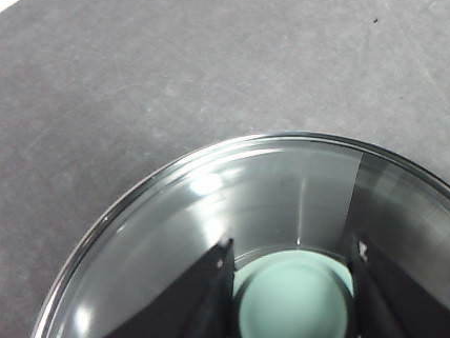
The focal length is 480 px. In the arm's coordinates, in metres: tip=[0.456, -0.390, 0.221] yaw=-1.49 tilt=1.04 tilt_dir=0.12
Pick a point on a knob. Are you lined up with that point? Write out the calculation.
Knob: at (293, 321)
Going straight down, the gripper lands at: (296, 251)
Offset right in the picture ≈ -0.001 m
Offset up in the picture ≈ -0.019 m
Picture right, in the arm's axes = (cos(yaw), sin(yaw)) = (cos(-1.49), sin(-1.49)) = (0.081, -0.997)
Picture up, in the arm's axes = (-sin(yaw), cos(yaw)) = (0.997, 0.081)
Move = offset right * picture right + offset up * picture up = -0.001 * (0.081, -0.997) + (-0.019) * (0.997, 0.081) = (-0.019, -0.001) m
Target = tip + move = (0.456, -0.390) + (-0.019, -0.001) = (0.437, -0.391) m
Length of the move = sqrt((-0.019)^2 + (-0.001)^2) = 0.019 m
Lined up (within 0.02 m)? 0.019 < 0.02, so yes
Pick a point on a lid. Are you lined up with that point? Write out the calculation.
Lid: at (265, 198)
Going straight down, the gripper lands at: (296, 251)
Offset right in the picture ≈ -0.016 m
Offset up in the picture ≈ 0.047 m
Picture right, in the arm's axes = (cos(yaw), sin(yaw)) = (cos(-1.49), sin(-1.49)) = (0.081, -0.997)
Picture up, in the arm's axes = (-sin(yaw), cos(yaw)) = (0.997, 0.081)
Move = offset right * picture right + offset up * picture up = -0.016 * (0.081, -0.997) + 0.047 * (0.997, 0.081) = (0.046, 0.020) m
Target = tip + move = (0.456, -0.390) + (0.046, 0.020) = (0.502, -0.370) m
Length of the move = sqrt(0.046^2 + 0.020^2) = 0.050 m
Lined up (within 0.02 m)? 0.050 >= 0.02, so no
